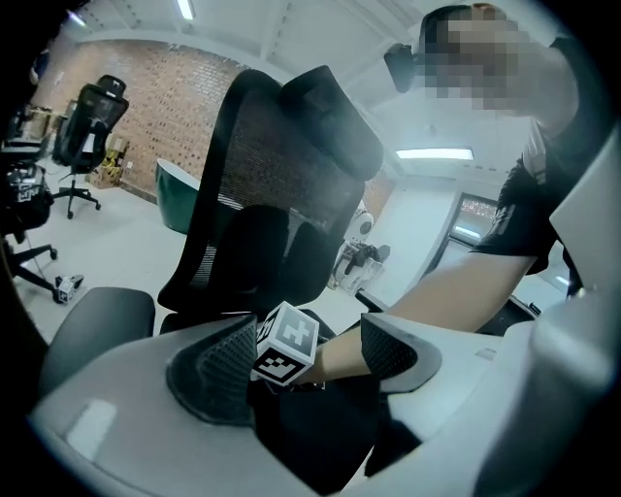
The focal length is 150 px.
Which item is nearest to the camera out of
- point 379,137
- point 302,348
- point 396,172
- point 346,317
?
point 302,348

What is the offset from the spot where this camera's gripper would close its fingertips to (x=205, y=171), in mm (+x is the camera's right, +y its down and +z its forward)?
(-187, -183, 92)

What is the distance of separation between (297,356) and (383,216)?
130.82 inches

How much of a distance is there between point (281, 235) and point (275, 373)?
0.280m

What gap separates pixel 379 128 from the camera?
1840mm

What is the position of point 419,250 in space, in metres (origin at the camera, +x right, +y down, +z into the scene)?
(1.829, 0.064, 2.128)

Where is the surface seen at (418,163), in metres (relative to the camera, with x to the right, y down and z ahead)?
(2.010, -1.555, 2.142)

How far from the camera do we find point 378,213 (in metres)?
3.028

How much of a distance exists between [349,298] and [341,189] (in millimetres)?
2222

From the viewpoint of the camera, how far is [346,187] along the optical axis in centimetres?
45.5

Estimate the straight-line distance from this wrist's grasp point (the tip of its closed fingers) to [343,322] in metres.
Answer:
1.708

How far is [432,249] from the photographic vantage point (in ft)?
6.514

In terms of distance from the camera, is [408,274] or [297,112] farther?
[408,274]

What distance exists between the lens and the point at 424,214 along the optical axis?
2.193m

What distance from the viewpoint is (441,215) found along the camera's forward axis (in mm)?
1936

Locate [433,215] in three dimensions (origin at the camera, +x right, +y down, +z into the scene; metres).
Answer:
(2.104, -0.551, 2.055)

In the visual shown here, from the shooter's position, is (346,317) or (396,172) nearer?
(346,317)

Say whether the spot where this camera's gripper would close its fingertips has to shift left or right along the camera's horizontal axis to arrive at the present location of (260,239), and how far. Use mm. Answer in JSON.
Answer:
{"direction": "left", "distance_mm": 120}

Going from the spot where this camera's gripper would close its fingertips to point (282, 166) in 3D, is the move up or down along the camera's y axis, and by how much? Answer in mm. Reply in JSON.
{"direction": "up", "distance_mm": 234}

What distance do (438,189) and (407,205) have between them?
2.159 feet

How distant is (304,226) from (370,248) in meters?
2.152

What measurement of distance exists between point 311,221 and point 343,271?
2.342 metres

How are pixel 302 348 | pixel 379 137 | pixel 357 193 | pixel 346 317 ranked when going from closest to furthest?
1. pixel 302 348
2. pixel 357 193
3. pixel 346 317
4. pixel 379 137

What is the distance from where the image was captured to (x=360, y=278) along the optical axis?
245.3 centimetres

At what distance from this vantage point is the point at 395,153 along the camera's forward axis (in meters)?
2.233

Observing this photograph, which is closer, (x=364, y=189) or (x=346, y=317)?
(x=364, y=189)

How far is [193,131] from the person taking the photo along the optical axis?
1.358 metres
